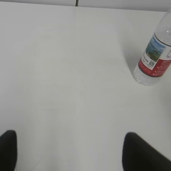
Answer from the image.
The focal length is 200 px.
How far in front of the tool tip does the label near (x=157, y=57) sit along the gripper's axis, ignoring sideways offset? -> 29.5 centimetres along the approach axis.
Operator check: the label near (x=157, y=57) left or right of TCP? -> The label near (x=157, y=57)? right.
